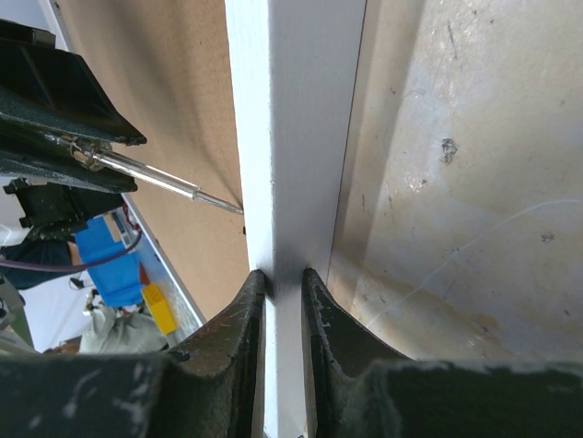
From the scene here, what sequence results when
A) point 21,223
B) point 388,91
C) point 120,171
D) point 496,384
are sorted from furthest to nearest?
point 21,223 > point 120,171 > point 388,91 > point 496,384

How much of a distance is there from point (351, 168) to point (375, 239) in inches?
0.90

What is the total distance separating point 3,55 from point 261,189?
0.493ft

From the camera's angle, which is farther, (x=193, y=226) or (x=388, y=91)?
(x=193, y=226)

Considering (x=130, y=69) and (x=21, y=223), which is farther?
(x=21, y=223)

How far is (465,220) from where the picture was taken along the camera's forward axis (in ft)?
0.290

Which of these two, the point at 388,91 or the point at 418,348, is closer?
the point at 388,91

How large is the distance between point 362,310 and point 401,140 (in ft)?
0.241

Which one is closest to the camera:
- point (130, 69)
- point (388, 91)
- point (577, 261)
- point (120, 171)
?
point (577, 261)

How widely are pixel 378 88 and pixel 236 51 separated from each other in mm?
34

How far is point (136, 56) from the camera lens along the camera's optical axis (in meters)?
0.241

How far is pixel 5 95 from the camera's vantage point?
0.502 ft

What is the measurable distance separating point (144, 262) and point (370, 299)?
35.25 inches

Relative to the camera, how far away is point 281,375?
0.171 m

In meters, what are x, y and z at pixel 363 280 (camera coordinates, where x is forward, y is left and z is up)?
(0.138, -0.025, -0.021)

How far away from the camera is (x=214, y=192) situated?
0.215 m

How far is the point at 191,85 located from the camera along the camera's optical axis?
187 mm

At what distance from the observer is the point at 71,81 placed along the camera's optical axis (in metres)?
0.187

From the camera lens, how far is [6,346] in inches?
33.23

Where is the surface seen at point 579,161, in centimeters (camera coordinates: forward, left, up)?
(6.3, -4.7, 0.9)

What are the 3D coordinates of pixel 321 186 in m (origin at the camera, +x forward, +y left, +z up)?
(0.118, -0.009, 0.010)

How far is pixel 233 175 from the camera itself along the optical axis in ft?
0.611

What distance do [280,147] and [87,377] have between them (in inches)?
2.90
